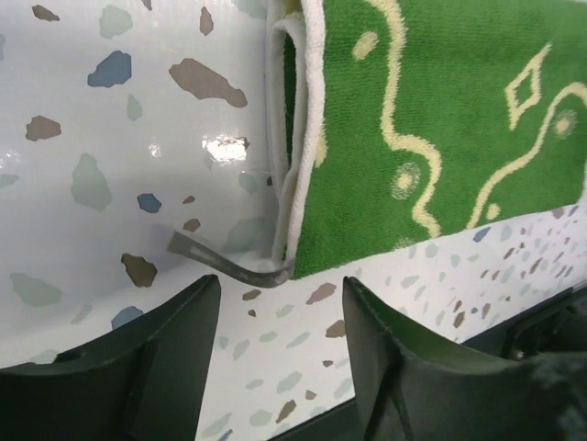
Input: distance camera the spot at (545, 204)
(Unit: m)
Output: 0.259
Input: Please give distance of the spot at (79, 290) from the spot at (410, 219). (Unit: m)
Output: 0.163
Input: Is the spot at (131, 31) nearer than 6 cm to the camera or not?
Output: No
